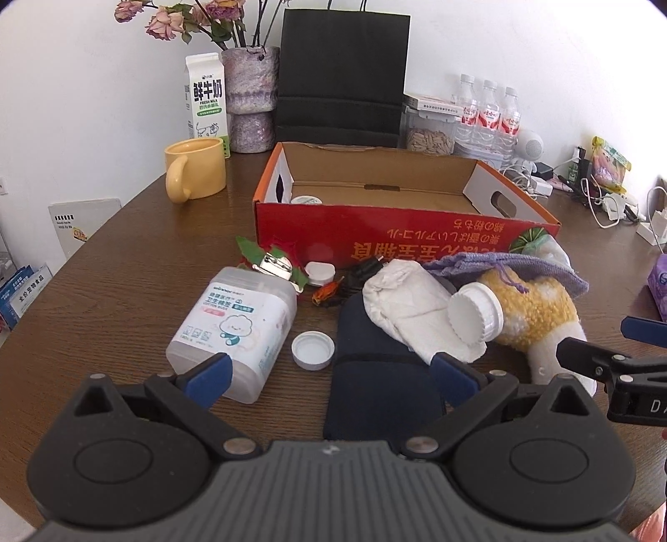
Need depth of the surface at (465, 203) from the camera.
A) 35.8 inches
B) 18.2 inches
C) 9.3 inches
B
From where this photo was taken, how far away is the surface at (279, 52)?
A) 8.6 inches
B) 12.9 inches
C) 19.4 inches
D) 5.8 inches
C
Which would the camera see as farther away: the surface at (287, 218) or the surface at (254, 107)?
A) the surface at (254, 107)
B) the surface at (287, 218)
A
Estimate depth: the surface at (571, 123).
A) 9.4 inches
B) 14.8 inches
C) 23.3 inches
C
